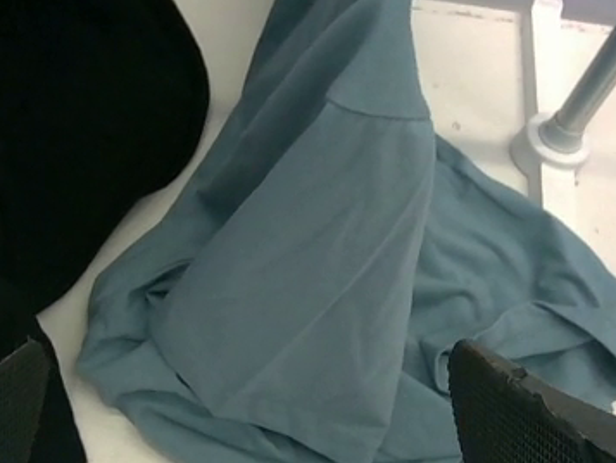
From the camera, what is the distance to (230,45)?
0.584 metres

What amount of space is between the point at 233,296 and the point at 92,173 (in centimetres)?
14.9

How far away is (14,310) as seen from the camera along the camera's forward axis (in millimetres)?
357

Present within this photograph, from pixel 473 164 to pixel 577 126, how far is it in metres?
0.082

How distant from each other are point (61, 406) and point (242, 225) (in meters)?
0.171

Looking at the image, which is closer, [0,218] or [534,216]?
[0,218]

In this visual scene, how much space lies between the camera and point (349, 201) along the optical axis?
0.272 m

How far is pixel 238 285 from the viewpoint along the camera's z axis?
32.2cm

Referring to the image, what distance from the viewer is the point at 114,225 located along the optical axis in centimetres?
45.4

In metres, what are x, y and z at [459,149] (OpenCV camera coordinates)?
(0.125, -0.067, 0.569)

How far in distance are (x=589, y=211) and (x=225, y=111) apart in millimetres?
305

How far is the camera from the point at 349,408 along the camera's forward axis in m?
0.356

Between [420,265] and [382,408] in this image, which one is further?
[420,265]

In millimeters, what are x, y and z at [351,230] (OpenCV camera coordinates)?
(17, 0, 279)

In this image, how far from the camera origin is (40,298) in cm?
40.8

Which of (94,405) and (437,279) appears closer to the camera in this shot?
(94,405)

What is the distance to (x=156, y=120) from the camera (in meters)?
0.460

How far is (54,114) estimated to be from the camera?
0.390m

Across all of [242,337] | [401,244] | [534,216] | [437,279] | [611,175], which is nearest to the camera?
[401,244]

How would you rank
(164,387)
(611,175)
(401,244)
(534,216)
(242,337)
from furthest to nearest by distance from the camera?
(611,175)
(534,216)
(164,387)
(242,337)
(401,244)

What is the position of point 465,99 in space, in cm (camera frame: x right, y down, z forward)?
(13.6, -11.4, 60.3)

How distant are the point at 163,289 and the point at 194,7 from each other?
0.310 metres

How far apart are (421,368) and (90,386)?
0.669ft
